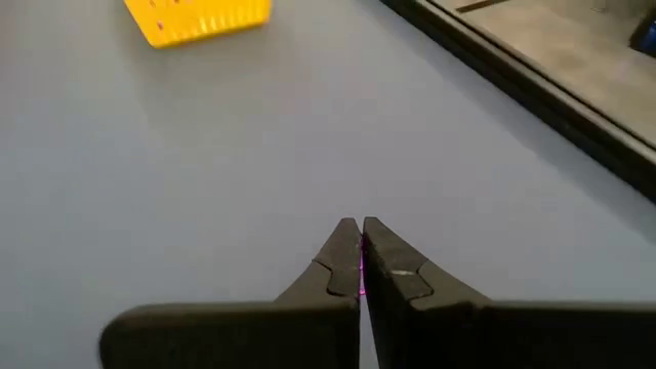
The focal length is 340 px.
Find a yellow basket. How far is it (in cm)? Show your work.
Pixel: (176, 22)
Edge pixels: (137, 24), (261, 24)
Apparent size = 261 − 137 = 124 px
Real size ≈ 8.8 cm
Depth = focal length × real size ÷ apparent size = 340 × 8.8 ÷ 124 = 24.1 cm
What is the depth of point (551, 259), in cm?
15.5
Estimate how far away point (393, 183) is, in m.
0.178
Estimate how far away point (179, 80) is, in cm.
22.1
